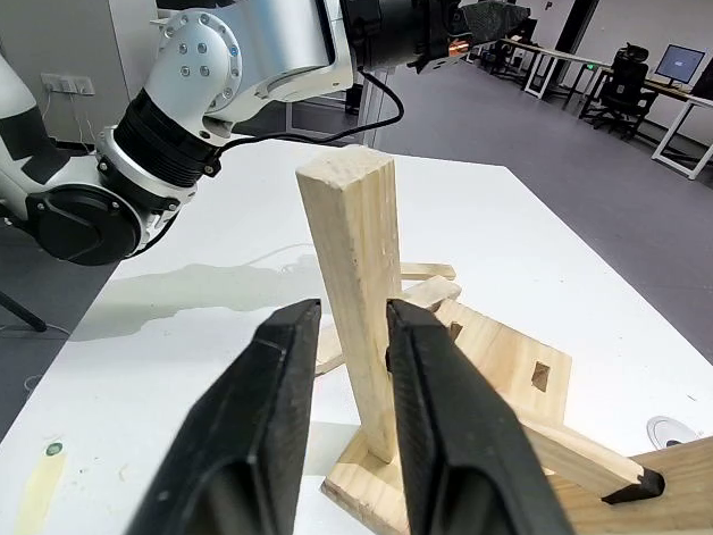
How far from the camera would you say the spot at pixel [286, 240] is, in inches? 18 inches
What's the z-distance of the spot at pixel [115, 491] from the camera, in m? 0.21 meters
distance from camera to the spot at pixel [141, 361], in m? 0.29 meters
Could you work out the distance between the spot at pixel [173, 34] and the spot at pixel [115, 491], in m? 0.29 meters
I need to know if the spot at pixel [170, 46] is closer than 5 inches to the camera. no
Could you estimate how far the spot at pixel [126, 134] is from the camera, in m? 0.24 meters
